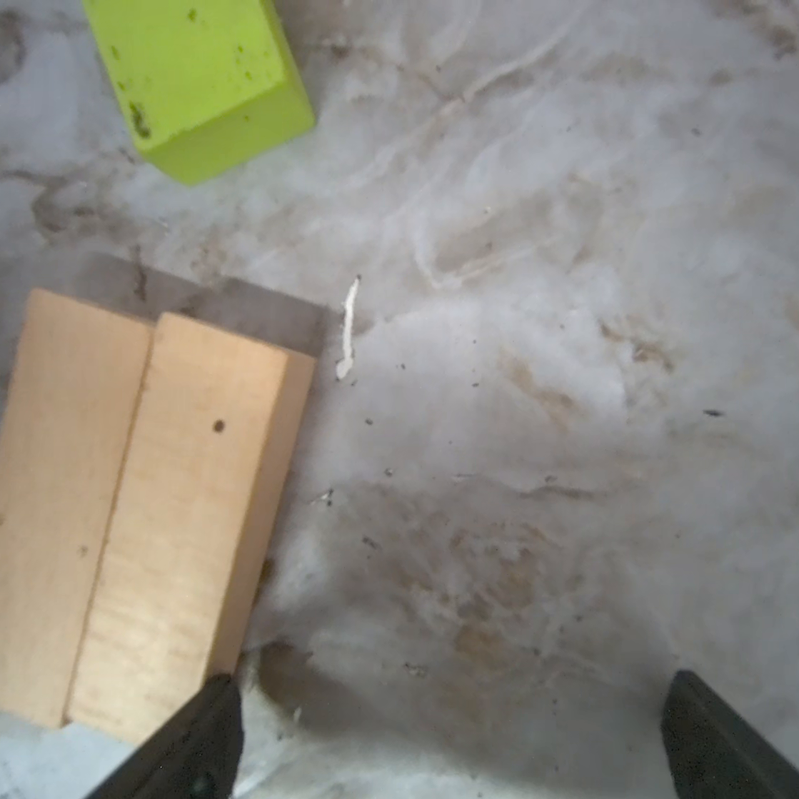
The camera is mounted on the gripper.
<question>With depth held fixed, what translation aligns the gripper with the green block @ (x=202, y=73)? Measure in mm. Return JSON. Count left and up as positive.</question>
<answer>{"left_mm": 41, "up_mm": 101}</answer>
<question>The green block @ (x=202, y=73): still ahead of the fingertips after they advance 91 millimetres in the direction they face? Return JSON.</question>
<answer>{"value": false}</answer>
